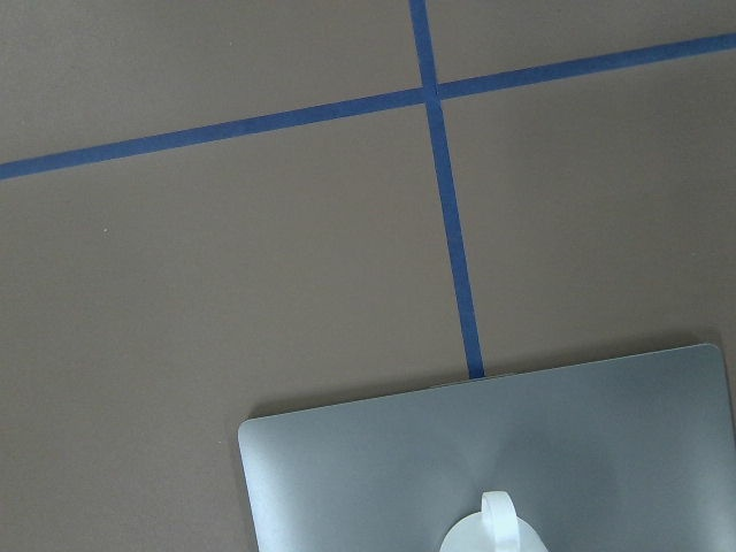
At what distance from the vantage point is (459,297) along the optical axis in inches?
13.64

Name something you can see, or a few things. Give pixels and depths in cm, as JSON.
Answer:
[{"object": "laptop lid", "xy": [345, 472], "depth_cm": 34.6}]

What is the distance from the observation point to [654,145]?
1.105 ft

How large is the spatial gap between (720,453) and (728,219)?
0.488 ft

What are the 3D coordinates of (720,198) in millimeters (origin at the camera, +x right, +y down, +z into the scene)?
(223, -51, 337)

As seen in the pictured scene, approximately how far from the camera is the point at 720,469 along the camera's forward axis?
0.34 metres

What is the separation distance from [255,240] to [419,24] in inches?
6.81

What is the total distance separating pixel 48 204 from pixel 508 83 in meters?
0.31

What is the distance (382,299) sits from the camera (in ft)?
1.14

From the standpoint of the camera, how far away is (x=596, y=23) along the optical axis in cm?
33.4

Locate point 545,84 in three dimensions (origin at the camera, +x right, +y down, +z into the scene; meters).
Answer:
(0.112, -0.123, 0.337)

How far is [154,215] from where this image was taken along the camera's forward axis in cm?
35.1

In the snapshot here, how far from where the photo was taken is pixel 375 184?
0.34 meters

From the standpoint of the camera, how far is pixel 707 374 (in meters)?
0.33

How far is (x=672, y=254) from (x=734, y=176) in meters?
0.06
